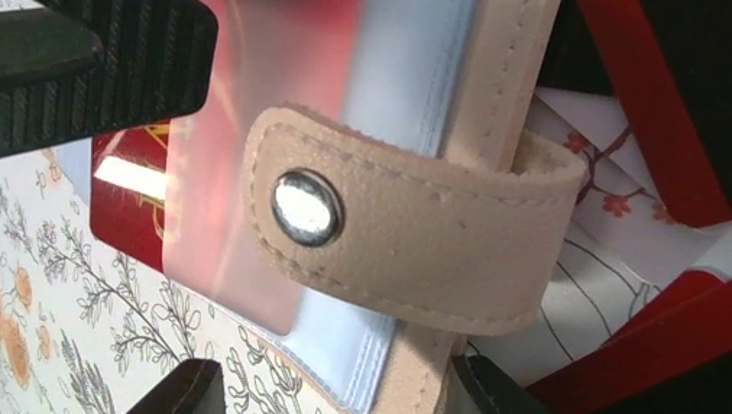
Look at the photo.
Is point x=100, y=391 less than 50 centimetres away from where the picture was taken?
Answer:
yes
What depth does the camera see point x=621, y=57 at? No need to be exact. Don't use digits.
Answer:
seven centimetres
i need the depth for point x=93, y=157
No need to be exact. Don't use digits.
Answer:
thirteen centimetres
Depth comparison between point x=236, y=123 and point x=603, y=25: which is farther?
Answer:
point x=236, y=123
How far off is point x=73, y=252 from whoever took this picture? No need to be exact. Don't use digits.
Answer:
twenty-one centimetres
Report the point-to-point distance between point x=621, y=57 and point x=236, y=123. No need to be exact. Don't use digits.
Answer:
six centimetres
